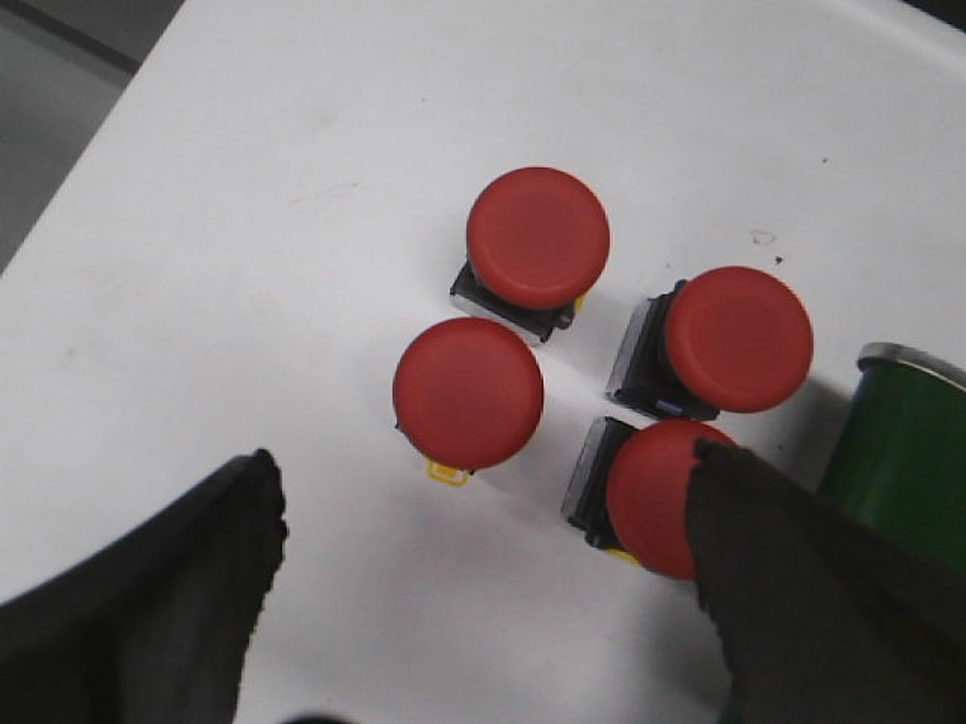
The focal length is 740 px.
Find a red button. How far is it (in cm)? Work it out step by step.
Pixel: (538, 233)
Edge pixels: (468, 238), (609, 238)
Span in pixels = 609 - 468 = 141 px
True span ≈ 3.7 cm
Depth = focal length × true span / span in pixels = 740 × 3.7 / 141 = 19.4 cm
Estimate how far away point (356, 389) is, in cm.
25.8
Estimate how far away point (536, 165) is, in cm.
27.6
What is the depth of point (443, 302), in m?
0.265
